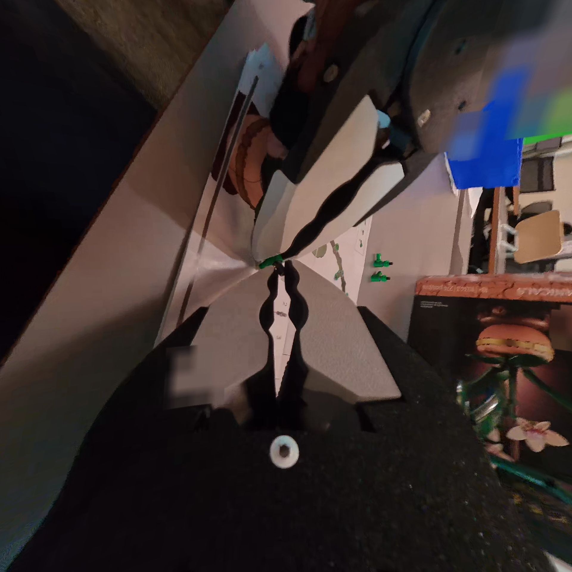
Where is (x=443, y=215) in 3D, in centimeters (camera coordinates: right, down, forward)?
(31.3, -14.1, 47.9)

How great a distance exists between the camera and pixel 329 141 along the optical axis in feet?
0.312

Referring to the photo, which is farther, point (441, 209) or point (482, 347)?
point (441, 209)

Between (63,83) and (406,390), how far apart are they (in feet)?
0.919

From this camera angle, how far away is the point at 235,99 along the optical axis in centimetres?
13.6

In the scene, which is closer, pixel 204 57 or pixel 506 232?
pixel 204 57

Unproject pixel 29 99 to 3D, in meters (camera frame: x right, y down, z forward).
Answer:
(-0.171, -0.124, 0.160)

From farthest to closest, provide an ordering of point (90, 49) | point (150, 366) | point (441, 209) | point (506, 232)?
1. point (506, 232)
2. point (441, 209)
3. point (90, 49)
4. point (150, 366)

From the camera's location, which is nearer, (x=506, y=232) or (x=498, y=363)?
(x=498, y=363)

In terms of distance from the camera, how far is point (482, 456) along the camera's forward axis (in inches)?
2.06

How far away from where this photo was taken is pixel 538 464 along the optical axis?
9.05 inches

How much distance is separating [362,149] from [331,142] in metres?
0.019

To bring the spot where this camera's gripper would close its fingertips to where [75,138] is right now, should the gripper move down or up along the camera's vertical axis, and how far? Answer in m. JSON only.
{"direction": "up", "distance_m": 0.097}

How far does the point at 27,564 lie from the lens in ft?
0.129

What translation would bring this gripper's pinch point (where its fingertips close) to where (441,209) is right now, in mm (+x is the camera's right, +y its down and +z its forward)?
(307, -139, 329)

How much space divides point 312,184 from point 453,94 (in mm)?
70

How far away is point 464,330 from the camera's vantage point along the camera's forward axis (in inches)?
12.30

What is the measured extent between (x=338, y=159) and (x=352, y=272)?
0.147 m

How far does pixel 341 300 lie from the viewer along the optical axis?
98mm

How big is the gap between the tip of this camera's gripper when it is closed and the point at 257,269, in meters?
0.020

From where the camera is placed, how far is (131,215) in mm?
105

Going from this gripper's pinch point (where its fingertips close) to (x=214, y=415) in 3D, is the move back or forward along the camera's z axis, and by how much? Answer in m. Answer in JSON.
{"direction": "back", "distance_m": 0.085}

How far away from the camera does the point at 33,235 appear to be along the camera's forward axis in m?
0.159

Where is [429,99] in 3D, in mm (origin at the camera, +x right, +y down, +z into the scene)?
(58, -76, 98)

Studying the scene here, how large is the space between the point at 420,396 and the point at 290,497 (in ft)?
0.135

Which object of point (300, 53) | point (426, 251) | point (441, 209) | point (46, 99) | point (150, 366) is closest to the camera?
point (150, 366)

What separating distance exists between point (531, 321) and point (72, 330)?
407 mm
